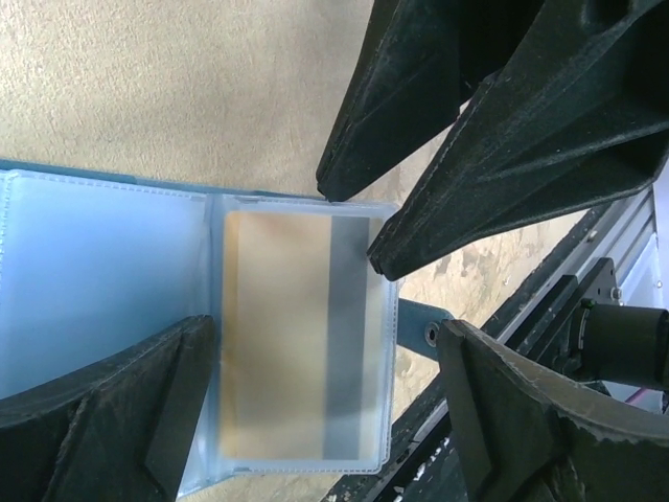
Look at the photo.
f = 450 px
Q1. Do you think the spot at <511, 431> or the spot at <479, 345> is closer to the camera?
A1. The spot at <511, 431>, it seems.

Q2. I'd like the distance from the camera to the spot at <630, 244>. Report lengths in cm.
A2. Maybe 50.4 cm.

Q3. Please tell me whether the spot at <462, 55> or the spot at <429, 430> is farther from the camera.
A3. The spot at <429, 430> is more distant.

